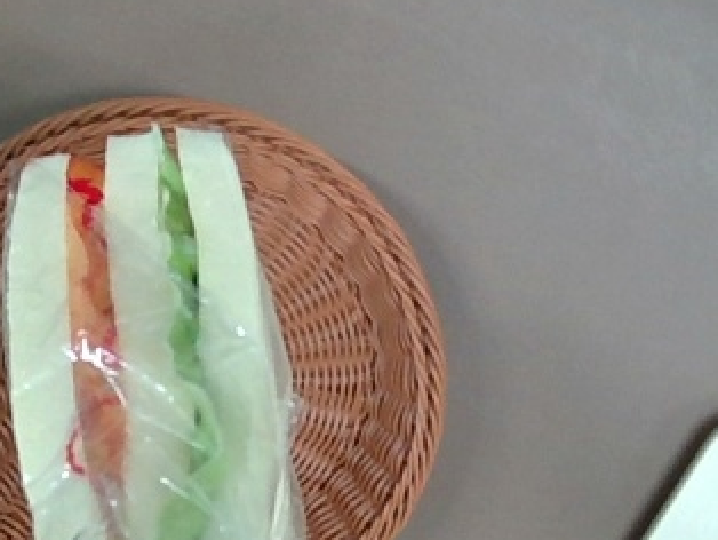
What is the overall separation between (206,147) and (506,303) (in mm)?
360

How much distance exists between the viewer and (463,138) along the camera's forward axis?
482 mm

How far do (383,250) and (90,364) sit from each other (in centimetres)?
31.0

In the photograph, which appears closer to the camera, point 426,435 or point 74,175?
point 74,175

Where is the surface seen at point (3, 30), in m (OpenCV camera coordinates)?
(-0.194, -0.130, 0.475)

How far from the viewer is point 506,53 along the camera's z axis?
1.552 feet

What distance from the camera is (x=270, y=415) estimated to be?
0.449 feet

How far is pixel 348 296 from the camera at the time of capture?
489mm

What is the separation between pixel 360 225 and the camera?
1.438 ft

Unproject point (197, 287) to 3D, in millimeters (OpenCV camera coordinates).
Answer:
(-26, 3, 142)

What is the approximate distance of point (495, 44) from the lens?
473mm

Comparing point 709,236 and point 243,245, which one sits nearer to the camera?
point 243,245

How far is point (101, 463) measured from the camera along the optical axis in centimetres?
12.9

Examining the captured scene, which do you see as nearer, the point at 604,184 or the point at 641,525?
the point at 604,184

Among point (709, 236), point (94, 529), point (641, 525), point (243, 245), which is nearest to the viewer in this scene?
point (94, 529)

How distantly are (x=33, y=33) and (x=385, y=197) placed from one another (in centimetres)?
21.1

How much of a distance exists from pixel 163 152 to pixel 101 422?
0.169ft

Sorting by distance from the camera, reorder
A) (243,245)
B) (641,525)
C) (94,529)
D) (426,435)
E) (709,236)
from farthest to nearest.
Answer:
(641,525), (709,236), (426,435), (243,245), (94,529)

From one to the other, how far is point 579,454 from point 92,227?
42.4 cm

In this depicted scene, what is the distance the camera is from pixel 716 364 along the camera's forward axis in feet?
1.654

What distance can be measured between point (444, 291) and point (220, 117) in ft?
0.519

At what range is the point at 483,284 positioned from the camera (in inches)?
19.60

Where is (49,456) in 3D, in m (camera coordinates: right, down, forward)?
(-0.047, 0.028, 0.129)
